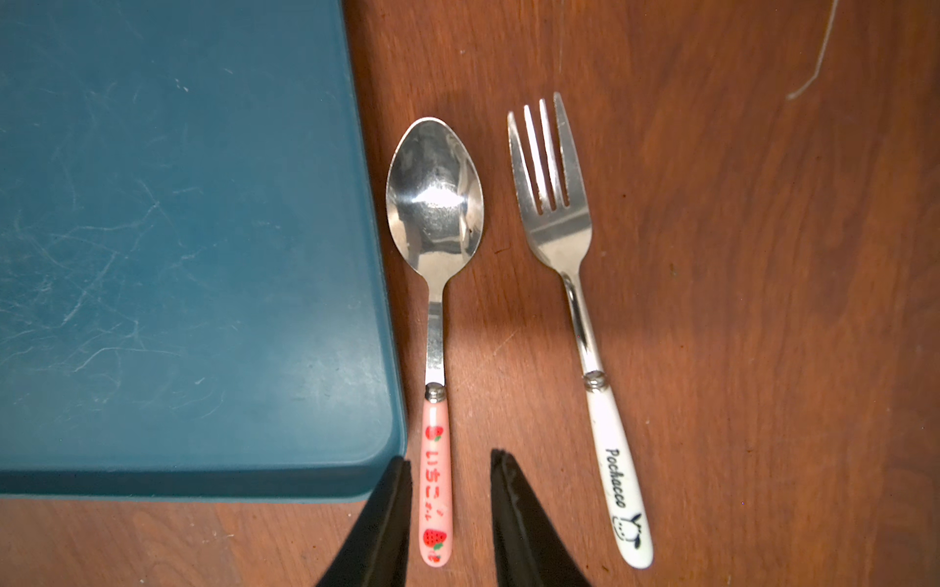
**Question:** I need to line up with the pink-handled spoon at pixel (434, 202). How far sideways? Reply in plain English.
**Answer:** The horizontal offset in the image from the tool tip to the pink-handled spoon at pixel (434, 202) is 0.8 centimetres left.

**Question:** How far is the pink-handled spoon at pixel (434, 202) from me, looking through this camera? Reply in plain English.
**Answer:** From the look of it, the pink-handled spoon at pixel (434, 202) is 10.8 centimetres from the camera.

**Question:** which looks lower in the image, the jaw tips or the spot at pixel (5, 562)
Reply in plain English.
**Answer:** In the image, the spot at pixel (5, 562) appears lower than the jaw tips.

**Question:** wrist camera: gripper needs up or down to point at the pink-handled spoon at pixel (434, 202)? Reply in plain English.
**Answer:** To point right at the pink-handled spoon at pixel (434, 202), the image-frame shift for the gripper is up.

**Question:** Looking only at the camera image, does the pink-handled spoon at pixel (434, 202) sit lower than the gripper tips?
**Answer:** No.

